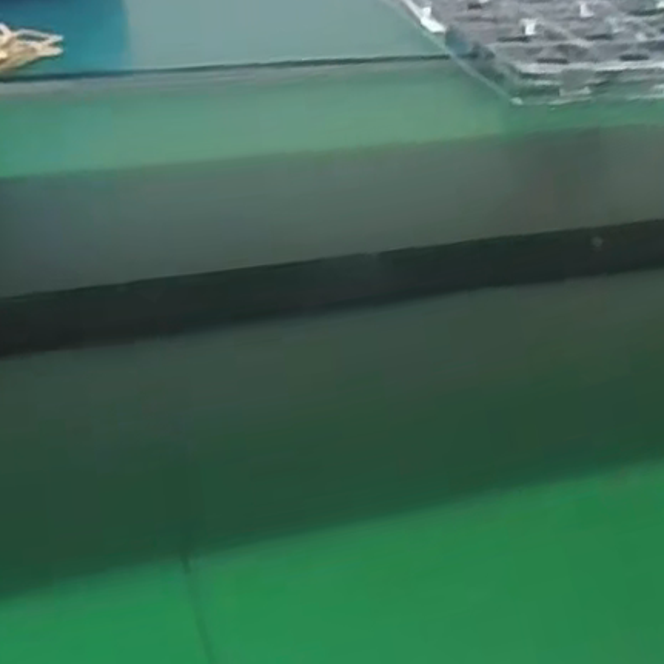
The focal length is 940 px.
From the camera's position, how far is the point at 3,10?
0.99m

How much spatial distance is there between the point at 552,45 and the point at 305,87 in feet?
0.75

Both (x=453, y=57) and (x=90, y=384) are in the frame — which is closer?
(x=90, y=384)

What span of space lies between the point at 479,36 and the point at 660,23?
0.20 m

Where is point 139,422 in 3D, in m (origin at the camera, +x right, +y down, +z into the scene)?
(-0.119, 0.057, 0.589)

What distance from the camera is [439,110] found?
876mm

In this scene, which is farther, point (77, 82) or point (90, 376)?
point (77, 82)

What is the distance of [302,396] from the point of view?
0.60 meters

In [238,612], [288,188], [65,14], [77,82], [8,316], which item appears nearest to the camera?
[238,612]

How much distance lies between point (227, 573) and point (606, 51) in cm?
64.9

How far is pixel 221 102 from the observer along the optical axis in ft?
2.75

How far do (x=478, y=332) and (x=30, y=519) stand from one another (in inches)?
11.70

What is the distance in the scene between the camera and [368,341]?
23.72 inches

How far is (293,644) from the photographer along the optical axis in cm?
37.7

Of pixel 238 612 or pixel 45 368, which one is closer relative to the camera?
pixel 238 612

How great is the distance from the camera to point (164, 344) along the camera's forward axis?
596 mm

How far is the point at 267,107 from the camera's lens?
0.85 meters

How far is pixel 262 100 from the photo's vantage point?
84.7cm

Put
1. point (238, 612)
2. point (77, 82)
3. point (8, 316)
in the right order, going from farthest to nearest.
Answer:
point (77, 82), point (8, 316), point (238, 612)

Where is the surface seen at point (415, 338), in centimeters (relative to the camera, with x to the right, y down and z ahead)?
(5.4, 0.4, 60.3)

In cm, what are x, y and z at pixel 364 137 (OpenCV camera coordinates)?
(3.1, -18.0, 88.2)

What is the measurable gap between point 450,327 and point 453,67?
34.5 cm

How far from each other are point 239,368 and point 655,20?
600 mm
